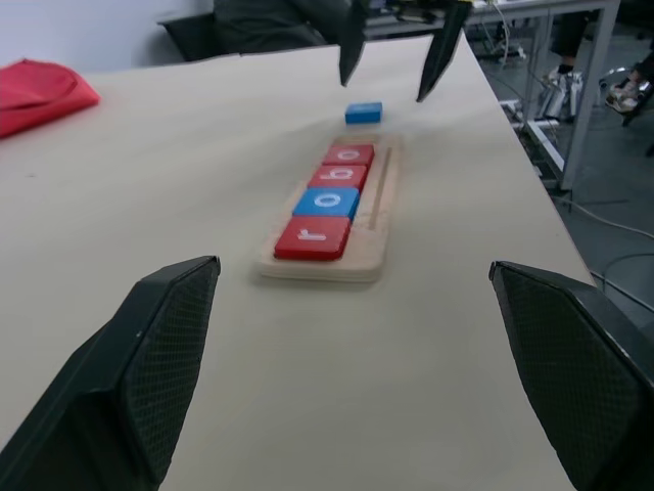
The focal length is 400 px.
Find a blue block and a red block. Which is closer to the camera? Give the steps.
Blue block: pixel (319, 202), depth ≈ 20.3 cm
Red block: pixel (341, 153), depth ≈ 25.5 cm
Comparison: 20.3 < 25.5
Closer to the camera: blue block
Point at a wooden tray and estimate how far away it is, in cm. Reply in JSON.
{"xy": [360, 265], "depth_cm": 16.4}
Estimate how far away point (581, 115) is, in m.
1.416
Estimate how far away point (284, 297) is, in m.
0.165
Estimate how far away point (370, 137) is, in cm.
27.9
